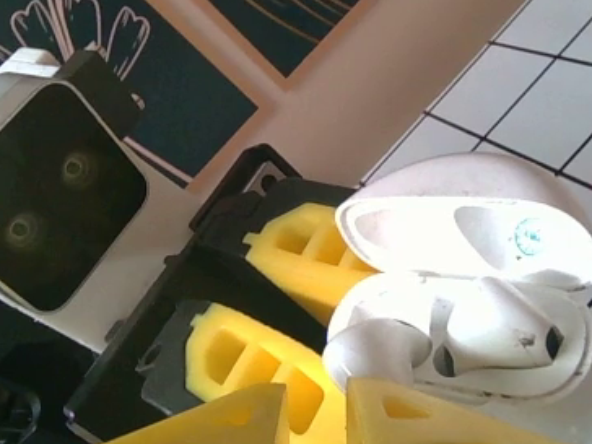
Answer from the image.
Before grasping the case @ [506, 389], should you move the gripper right? Yes.
Is the gripper going to be short of the case @ [506, 389] even after moving 5.3 centimetres in the direction it points? No.
